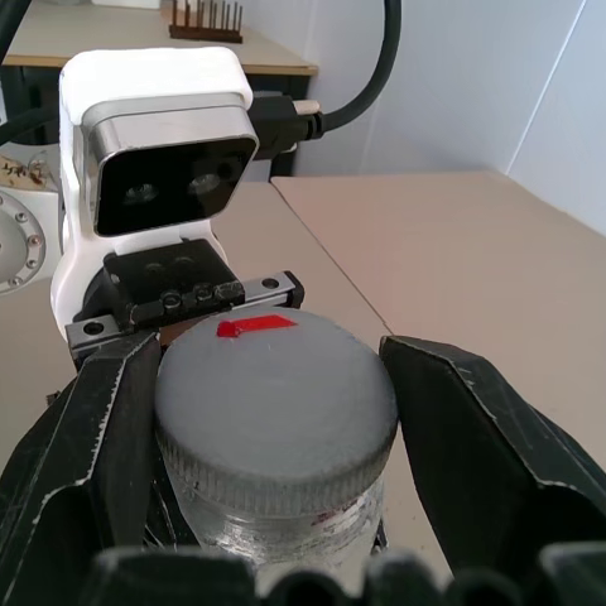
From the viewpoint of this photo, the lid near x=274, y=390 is 9.3 centimeters away.
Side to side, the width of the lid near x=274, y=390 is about 4.3 centimeters.
